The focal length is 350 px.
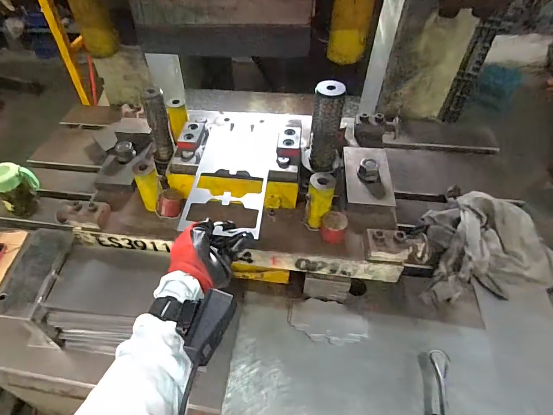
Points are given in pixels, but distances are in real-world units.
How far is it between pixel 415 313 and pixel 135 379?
1.729ft

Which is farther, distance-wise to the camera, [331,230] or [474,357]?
[474,357]

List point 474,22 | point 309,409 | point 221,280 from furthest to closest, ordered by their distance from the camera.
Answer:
1. point 474,22
2. point 309,409
3. point 221,280

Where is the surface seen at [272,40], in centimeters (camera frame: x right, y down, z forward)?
(-2.9, -75.2, 157.7)

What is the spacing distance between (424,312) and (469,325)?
0.239 feet

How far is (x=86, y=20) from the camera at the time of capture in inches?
15.05

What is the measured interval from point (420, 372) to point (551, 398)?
0.184 meters

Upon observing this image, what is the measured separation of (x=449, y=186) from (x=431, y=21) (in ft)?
1.262

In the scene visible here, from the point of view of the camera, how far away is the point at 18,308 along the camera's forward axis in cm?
51.0

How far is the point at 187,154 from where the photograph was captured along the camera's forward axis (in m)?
0.616

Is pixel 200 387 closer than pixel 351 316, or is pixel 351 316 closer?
pixel 200 387

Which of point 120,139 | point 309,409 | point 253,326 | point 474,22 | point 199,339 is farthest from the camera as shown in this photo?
point 474,22

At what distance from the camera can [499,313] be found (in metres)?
0.681

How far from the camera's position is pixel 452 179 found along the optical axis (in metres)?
0.913

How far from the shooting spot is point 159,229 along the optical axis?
1.958 ft

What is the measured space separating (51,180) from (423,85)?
3.288 feet

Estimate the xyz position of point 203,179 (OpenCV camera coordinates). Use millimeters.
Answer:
(-138, -52, 639)

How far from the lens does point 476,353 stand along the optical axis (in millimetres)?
647

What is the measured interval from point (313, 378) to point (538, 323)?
1.308 ft

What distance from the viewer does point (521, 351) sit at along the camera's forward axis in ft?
2.122

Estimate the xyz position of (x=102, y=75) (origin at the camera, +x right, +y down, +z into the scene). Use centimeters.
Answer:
(-54.4, -40.9, 102.2)

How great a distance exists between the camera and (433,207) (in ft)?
2.801

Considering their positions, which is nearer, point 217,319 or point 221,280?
point 217,319
